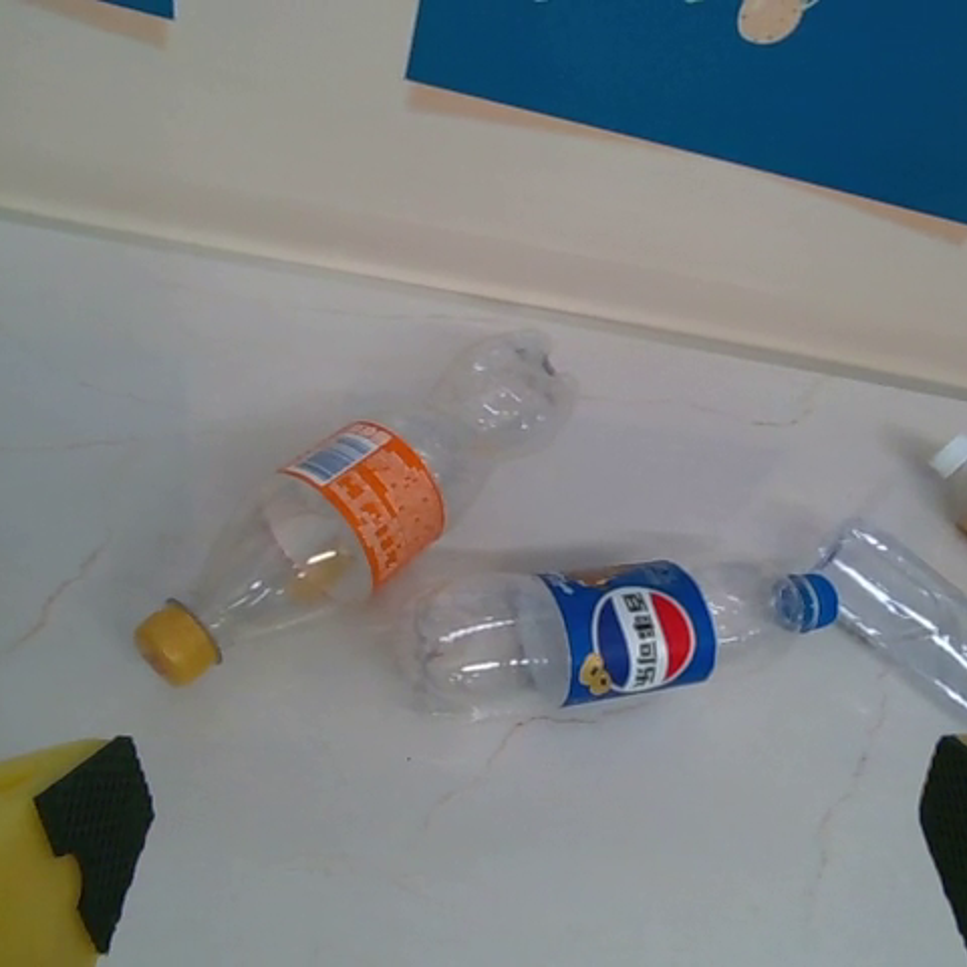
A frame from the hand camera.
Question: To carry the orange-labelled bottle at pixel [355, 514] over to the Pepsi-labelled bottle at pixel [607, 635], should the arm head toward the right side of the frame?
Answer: Yes

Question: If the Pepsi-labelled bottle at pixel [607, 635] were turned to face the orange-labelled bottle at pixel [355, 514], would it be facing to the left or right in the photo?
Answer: Left

